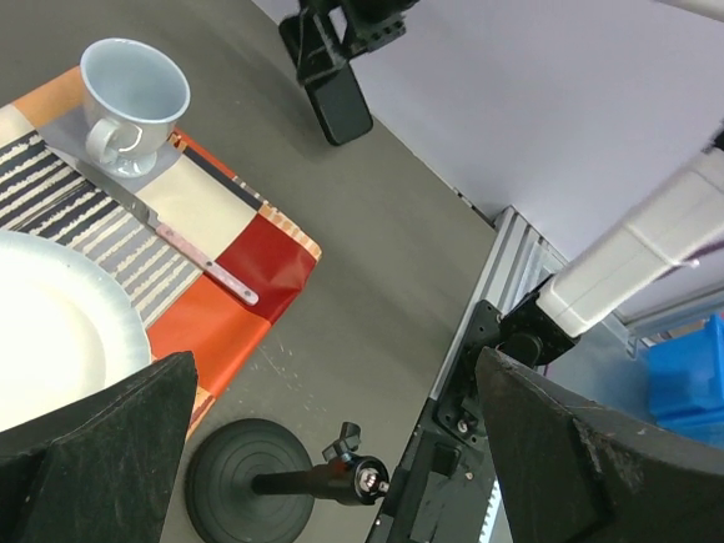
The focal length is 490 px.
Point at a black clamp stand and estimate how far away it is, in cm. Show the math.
Position in the image: (254, 483)
Endpoints: (249, 420), (304, 526)
Apparent size = sqrt((304 - 249)**2 + (526 - 420)**2) = 119 px
Physical size ~ 10.1 cm
Distance from the camera = focal length * physical size / apparent size = 490 * 10.1 / 119 = 41.6 cm
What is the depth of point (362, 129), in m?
0.603
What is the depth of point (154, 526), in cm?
11.7
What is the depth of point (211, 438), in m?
0.405
